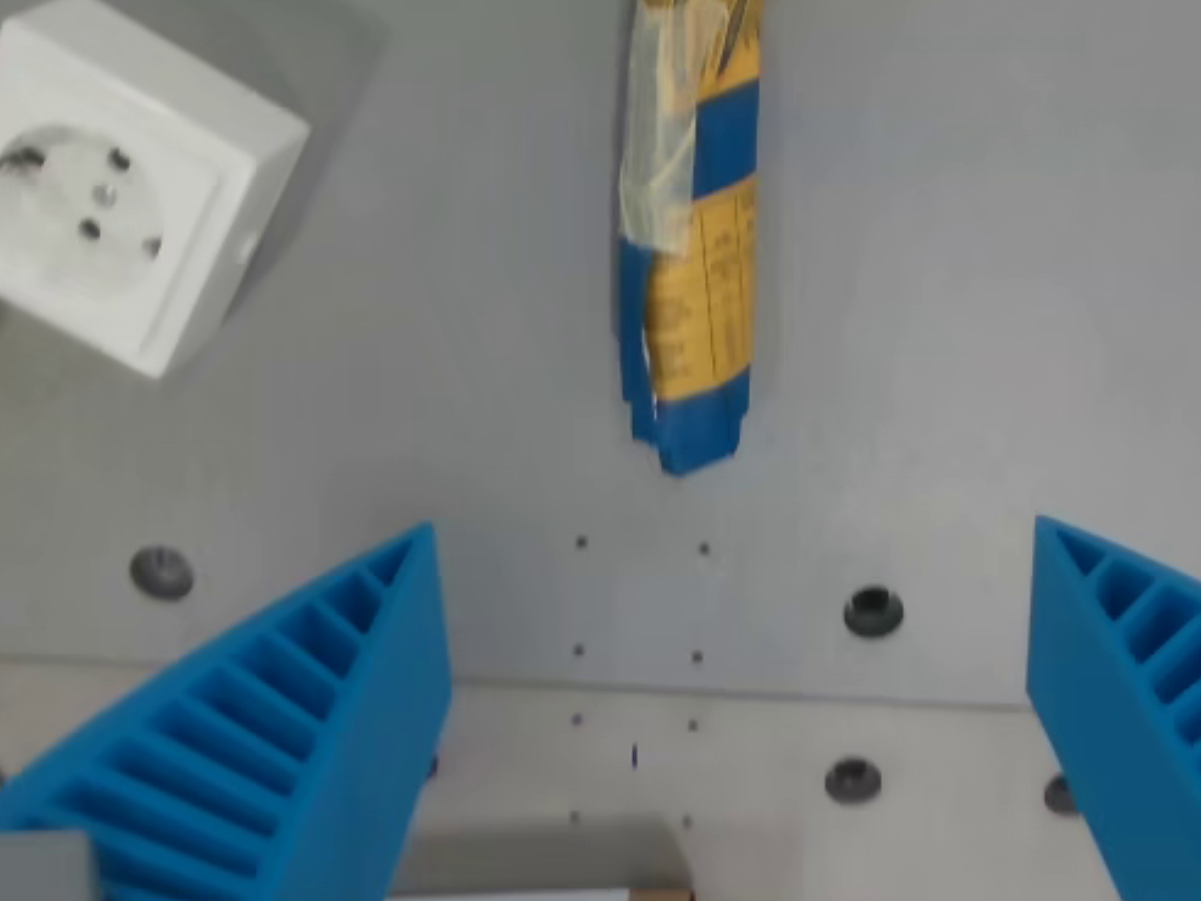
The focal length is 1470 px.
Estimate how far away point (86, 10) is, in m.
0.358
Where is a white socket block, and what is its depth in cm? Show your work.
Location: (120, 172)
Endpoints: (38, 315), (178, 49)
Span in the image = √((178 − 38)² + (315 − 49)²) = 301 px
Actual span ≈ 7.4 cm
Depth = focal length × actual span / span in the image = 1470 × 7.4 / 301 = 36.1 cm
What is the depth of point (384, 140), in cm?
38.2
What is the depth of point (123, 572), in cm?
43.5
